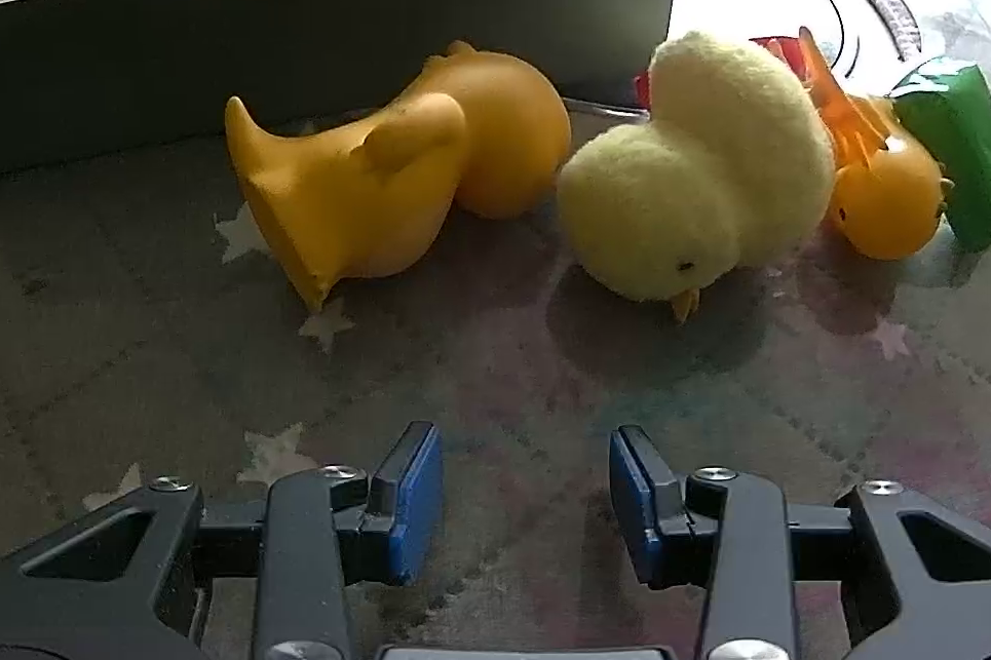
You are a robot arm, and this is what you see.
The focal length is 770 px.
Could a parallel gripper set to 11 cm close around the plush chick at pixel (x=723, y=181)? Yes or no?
yes
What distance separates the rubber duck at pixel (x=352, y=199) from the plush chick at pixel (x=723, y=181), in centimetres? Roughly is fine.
9 cm
